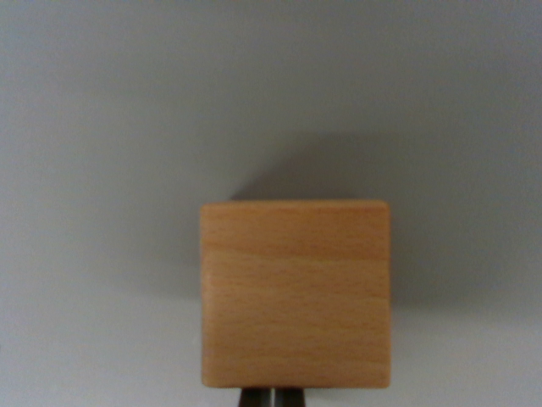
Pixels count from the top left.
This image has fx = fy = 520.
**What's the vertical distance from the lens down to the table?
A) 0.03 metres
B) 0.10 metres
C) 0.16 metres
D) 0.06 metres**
C

